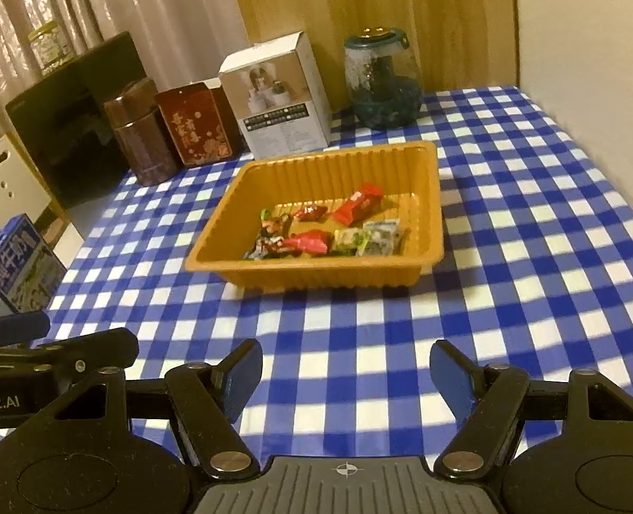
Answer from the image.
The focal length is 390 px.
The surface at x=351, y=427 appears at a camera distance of 0.32 meters.
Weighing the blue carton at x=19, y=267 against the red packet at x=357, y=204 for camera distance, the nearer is the red packet.
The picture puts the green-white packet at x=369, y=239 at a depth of 0.44 meters.
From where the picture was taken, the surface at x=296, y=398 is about 0.35 meters away.
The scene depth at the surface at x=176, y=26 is 1.37 meters.
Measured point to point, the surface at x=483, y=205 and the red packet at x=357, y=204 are 0.16 meters apart.
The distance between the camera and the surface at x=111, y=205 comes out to 0.73 meters.
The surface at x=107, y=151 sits 0.94 meters from the camera.
